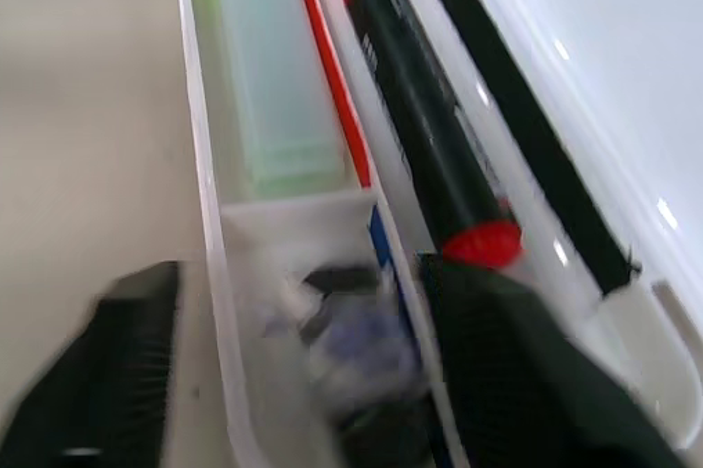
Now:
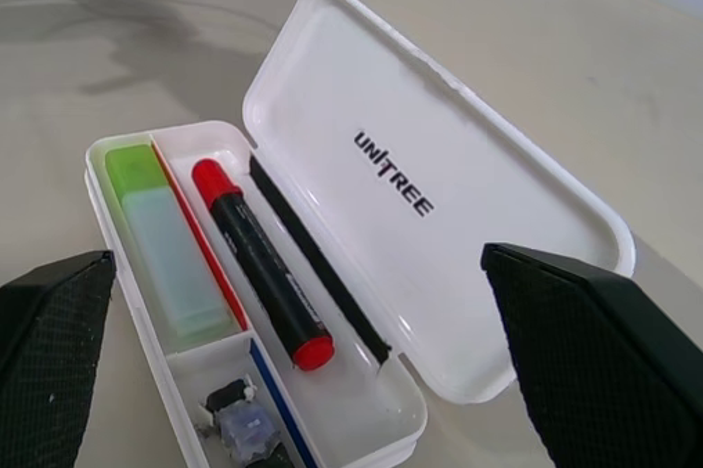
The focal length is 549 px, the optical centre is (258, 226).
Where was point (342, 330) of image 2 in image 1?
[539, 220]
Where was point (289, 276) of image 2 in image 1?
[460, 113]
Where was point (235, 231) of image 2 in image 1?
[381, 35]
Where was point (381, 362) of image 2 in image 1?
[606, 289]
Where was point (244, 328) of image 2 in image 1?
[364, 185]
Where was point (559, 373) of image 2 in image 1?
on the gripper
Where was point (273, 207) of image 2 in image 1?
[451, 11]
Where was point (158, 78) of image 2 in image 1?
out of view
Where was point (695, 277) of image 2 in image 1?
out of view
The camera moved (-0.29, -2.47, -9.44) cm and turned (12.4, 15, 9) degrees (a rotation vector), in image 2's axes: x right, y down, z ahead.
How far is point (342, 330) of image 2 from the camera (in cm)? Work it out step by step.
Same point in image 1: (539, 220)
Lens distortion: small
Corrected for the turn = (539, 220) rotated by (-12.4, -15, -9) degrees = (383, 305)
Parallax in x = 383 - 342 = 41 px
Pixels from centre = 383 - 258 = 125 px
Depth = (focal length * move right - pixels from centre * move ahead) / parallax = (549 * (-0.29) - 125 * (-9.44)) / 41 = (-159.21 - (-1180)) / 41 = 1020.79 / 41 = 24.9 cm
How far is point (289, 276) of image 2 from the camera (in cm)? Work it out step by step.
Same point in image 1: (460, 113)
Lens distortion: small
Corrected for the turn = (460, 113) rotated by (-12.4, -15, -9) degrees = (296, 219)
Parallax in y = 219 - 276 = -57 px
Pixels from centre = 219 - 226 = -7 px
Depth = (focal length * move down - pixels from centre * move ahead) / parallax = (549 * (-2.47) - (-7) * (-9.44)) / (-57) = (-1356.03 - 66.08) / (-57) = -1422.11 / (-57) = 24.9 cm
